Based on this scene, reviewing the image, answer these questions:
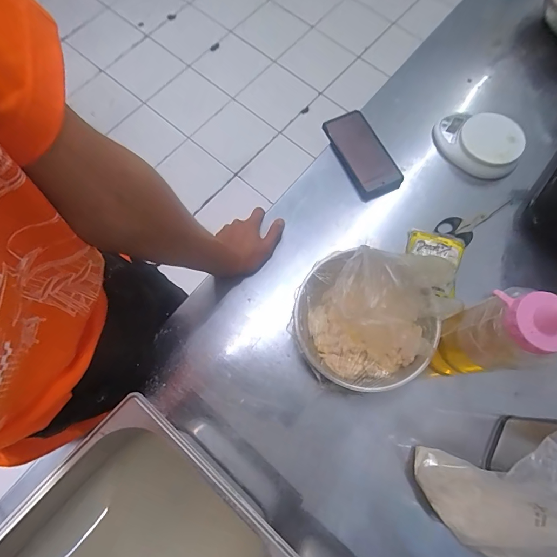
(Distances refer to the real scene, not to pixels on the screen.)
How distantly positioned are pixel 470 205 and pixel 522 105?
0.894 ft

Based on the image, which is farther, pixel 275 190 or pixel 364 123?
pixel 275 190

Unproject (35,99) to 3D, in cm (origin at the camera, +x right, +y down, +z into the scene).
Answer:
(-14.9, -11.0, 23.0)

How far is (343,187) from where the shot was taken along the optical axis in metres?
0.630

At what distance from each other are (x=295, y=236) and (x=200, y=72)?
1.562 meters

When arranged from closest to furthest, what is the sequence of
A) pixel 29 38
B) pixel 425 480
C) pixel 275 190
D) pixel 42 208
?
pixel 29 38
pixel 42 208
pixel 425 480
pixel 275 190

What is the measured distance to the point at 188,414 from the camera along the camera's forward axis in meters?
0.521

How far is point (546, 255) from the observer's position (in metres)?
0.569

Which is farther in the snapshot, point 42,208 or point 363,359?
point 363,359

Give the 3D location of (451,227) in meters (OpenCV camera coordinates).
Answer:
(0.291, -0.085, 0.591)

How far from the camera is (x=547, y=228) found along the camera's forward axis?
562mm

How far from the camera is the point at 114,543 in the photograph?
0.418 meters

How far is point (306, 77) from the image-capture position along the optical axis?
1797mm

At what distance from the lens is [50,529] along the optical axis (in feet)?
1.361

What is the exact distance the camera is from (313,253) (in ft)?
1.923

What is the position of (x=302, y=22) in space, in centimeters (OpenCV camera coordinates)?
(12.3, -127.9, 183.7)

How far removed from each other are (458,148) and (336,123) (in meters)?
0.218

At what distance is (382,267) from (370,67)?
1642mm

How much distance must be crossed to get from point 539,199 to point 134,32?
6.638 feet

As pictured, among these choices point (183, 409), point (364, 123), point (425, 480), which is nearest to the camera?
point (425, 480)

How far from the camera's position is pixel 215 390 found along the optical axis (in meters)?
0.535

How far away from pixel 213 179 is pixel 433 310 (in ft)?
4.588

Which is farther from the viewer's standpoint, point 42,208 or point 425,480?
point 425,480
